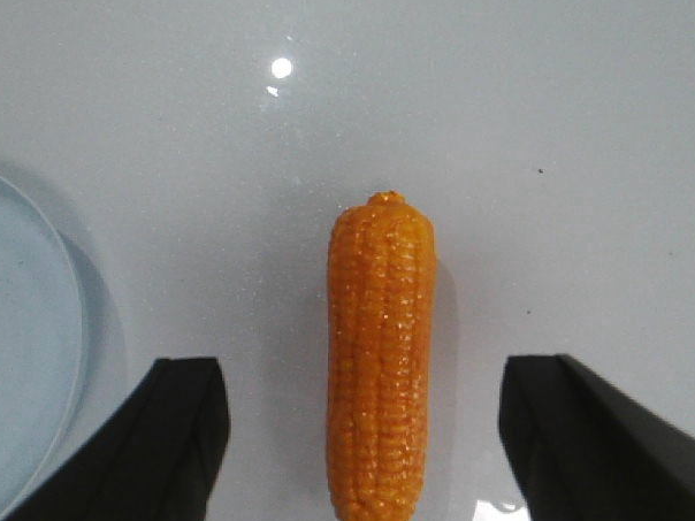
d(the surface at (673, 507), the surface at (63, 496)) ... 7.7 cm.
Distance (the surface at (291, 220), the surface at (508, 288)) ... 10.4 cm.
the surface at (409, 188) depth ... 26.6 cm.
farther from lens, the surface at (63, 496) or the surface at (511, 485) ... The surface at (511, 485).
